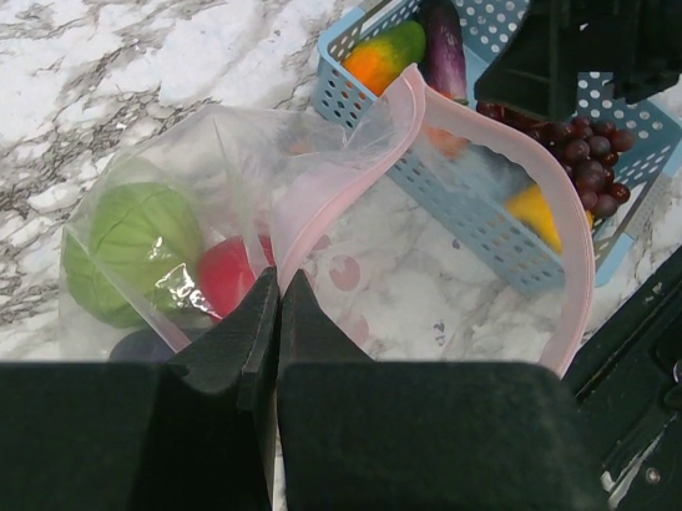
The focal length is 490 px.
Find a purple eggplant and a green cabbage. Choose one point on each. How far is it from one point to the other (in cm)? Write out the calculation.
Purple eggplant: pixel (445, 62), depth ≈ 47.2 cm
Green cabbage: pixel (146, 237), depth ≈ 30.7 cm
Difference in the image plane ≈ 28.6 cm
Depth difference = 47.2 - 30.7 = 16.5 cm
Straight-line distance = sqrt(difference in the image plane^2 + depth difference^2) = sqrt(28.6^2 + 16.5^2) = 33.0 cm
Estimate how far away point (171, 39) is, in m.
0.475
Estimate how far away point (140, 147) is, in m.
0.419
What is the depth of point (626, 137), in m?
0.427
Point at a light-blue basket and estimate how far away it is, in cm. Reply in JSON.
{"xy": [490, 5], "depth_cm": 48.6}
